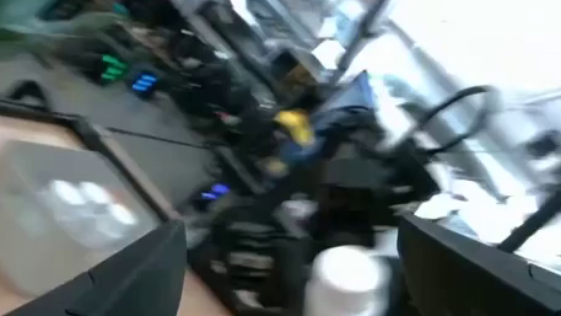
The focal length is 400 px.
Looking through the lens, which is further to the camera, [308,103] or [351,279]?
[308,103]

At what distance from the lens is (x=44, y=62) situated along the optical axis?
348.8cm

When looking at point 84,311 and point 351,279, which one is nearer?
point 84,311

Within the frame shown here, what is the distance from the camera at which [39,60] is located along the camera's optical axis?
135.37 inches

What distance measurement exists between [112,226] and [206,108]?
4378 mm

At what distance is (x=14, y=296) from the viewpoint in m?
0.336

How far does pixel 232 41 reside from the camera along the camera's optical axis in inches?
179.66

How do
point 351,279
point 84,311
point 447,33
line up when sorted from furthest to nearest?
point 447,33 → point 351,279 → point 84,311

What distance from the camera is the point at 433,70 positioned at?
390.4 centimetres

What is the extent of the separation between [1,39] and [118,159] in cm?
49.8

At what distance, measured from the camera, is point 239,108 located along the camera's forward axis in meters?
4.722

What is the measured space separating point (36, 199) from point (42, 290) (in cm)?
8.9

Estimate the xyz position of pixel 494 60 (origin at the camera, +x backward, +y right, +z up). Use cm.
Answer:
(-339.8, 176.0, 80.3)

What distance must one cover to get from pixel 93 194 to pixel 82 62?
418.0 cm

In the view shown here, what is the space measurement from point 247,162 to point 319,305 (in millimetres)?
1199

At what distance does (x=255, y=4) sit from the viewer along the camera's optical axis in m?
4.485

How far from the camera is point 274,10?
4.443 metres

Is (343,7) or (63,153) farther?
(343,7)

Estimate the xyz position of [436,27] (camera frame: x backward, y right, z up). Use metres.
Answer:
(-3.612, 1.373, 1.154)

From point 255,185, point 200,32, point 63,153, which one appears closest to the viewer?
point 63,153

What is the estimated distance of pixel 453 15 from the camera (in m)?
3.406

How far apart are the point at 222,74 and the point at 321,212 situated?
446.6 cm

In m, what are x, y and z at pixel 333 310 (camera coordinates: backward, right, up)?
(-0.218, 0.028, -0.083)
